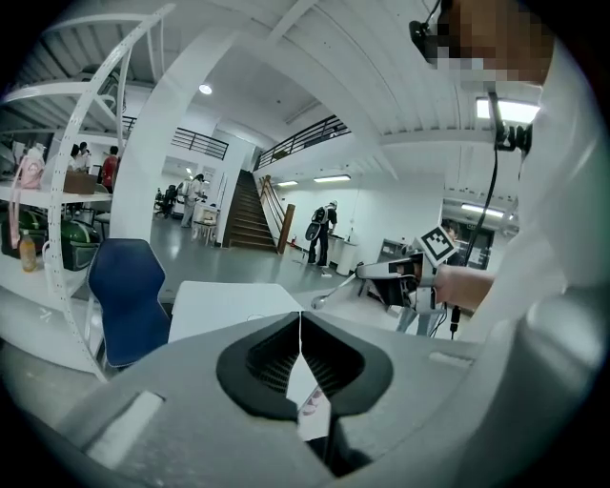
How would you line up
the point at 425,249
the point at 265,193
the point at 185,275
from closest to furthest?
the point at 425,249
the point at 185,275
the point at 265,193

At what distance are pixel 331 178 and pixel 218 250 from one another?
322.1cm

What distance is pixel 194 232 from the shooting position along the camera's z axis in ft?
9.03

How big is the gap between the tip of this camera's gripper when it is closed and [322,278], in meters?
2.66

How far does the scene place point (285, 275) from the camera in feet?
7.76

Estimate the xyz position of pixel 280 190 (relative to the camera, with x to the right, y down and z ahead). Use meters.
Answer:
(-0.971, -2.213, 5.868)

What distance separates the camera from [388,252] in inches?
111.52

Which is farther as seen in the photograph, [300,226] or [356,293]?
[300,226]

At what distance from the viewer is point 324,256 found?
3525 millimetres

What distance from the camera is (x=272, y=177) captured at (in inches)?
205.07

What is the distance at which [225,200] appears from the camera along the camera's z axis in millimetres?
2749

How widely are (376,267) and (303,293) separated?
1795 millimetres

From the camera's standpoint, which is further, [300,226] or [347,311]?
[300,226]

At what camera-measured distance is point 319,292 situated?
210.9cm

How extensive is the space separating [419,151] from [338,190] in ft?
8.10

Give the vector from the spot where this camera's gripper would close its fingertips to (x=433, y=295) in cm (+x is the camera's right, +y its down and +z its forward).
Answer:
(22.7, 4.4, 8.9)

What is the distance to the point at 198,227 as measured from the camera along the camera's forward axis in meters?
2.82

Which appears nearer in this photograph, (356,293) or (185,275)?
(185,275)

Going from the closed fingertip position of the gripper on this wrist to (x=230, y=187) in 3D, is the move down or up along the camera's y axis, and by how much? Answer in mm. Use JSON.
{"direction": "up", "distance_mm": 1202}

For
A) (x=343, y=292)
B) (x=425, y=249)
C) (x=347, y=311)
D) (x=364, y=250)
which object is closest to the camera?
(x=425, y=249)

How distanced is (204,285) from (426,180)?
13.115 feet

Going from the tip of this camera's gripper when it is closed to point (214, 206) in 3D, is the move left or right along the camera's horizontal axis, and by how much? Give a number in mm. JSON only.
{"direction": "left", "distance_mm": 2020}

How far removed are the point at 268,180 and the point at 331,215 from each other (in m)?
3.08

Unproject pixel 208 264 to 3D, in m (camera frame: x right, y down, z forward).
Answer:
(-1.445, 0.341, 1.939)

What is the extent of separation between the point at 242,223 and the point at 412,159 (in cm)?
422.8

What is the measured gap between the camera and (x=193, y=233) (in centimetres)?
272.1

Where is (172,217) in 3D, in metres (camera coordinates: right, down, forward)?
(-4.770, -0.891, 4.157)
